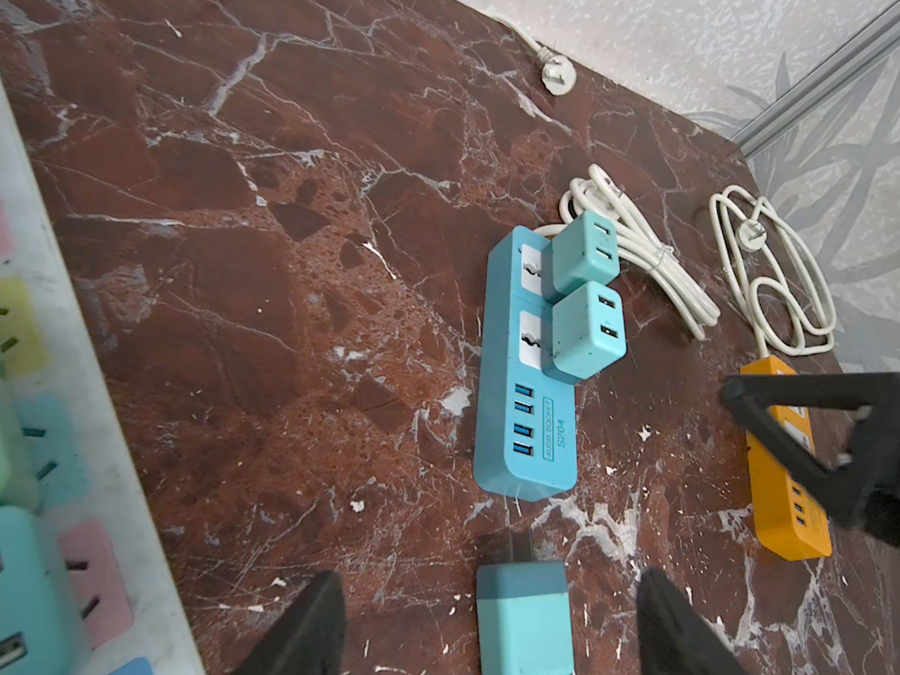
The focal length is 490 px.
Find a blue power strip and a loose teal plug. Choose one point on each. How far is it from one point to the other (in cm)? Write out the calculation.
Blue power strip: at (523, 373), depth ≈ 27.8 cm
Loose teal plug: at (523, 632), depth ≈ 22.2 cm
Gap in the image plane ≈ 10.5 cm
Depth gap = 27.8 - 22.2 = 5.6 cm
Distance = √(gap in the image plane² + depth gap²) = √(10.5² + 5.6²) = 11.9 cm
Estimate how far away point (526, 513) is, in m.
0.278
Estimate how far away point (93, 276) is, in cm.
20.8
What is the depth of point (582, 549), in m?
0.288
